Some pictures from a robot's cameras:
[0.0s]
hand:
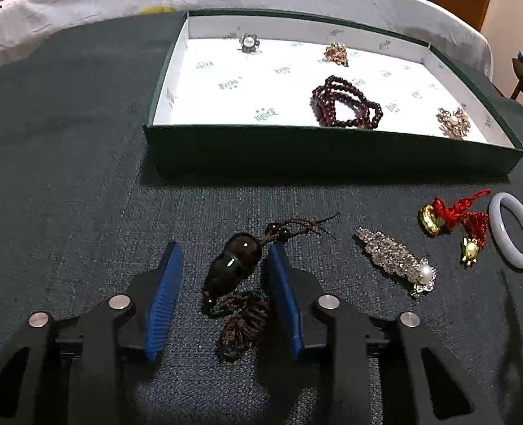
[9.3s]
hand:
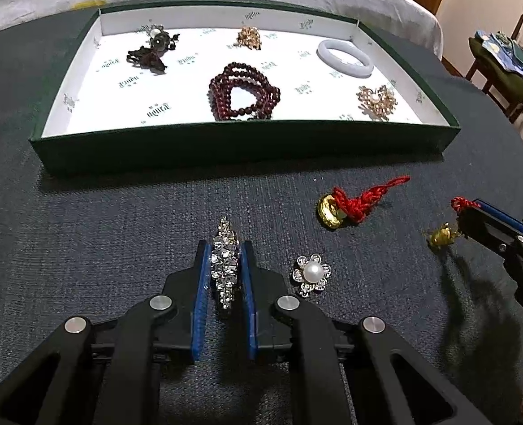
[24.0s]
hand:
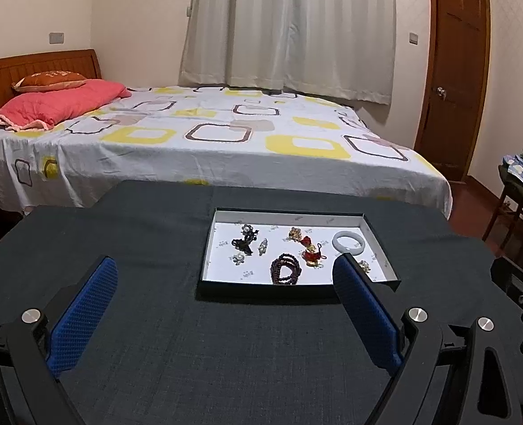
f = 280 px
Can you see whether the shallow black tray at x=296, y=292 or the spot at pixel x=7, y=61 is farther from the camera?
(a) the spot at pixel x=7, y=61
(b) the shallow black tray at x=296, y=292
(a) the spot at pixel x=7, y=61

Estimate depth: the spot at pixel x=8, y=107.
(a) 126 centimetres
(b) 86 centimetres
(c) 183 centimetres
(b) 86 centimetres

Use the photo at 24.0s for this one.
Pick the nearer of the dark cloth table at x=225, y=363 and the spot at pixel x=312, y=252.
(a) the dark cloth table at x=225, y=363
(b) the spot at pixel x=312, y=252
(a) the dark cloth table at x=225, y=363

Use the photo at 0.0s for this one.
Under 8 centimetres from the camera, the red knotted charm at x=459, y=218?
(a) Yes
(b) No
(b) No

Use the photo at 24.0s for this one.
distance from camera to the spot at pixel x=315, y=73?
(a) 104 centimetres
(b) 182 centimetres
(b) 182 centimetres

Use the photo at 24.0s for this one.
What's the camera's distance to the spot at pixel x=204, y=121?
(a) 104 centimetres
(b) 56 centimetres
(a) 104 centimetres

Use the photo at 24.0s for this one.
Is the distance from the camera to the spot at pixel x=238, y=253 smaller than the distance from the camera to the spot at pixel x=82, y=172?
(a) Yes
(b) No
(a) Yes

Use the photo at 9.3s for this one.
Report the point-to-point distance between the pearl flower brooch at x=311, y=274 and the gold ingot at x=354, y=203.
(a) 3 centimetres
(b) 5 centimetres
(b) 5 centimetres

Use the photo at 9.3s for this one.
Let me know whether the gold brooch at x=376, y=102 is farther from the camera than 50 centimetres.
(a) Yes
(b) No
(b) No

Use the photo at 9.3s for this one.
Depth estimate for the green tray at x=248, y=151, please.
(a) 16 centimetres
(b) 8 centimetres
(a) 16 centimetres

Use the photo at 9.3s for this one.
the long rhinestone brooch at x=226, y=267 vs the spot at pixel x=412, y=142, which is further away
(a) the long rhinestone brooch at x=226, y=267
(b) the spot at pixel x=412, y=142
(b) the spot at pixel x=412, y=142

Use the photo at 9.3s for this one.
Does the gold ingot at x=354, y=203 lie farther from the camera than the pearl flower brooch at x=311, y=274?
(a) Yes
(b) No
(a) Yes

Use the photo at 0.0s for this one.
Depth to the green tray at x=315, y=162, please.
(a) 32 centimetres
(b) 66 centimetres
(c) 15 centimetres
(c) 15 centimetres

